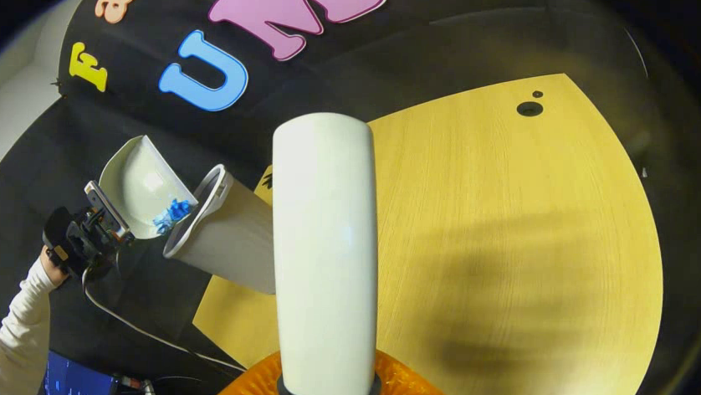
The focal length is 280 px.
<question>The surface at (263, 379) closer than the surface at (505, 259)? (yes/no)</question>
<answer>yes</answer>
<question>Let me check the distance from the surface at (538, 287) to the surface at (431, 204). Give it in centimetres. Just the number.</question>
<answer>24.8</answer>
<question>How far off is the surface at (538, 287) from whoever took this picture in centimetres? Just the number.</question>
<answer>25.4</answer>
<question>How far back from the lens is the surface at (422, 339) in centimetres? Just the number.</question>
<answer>30.2</answer>
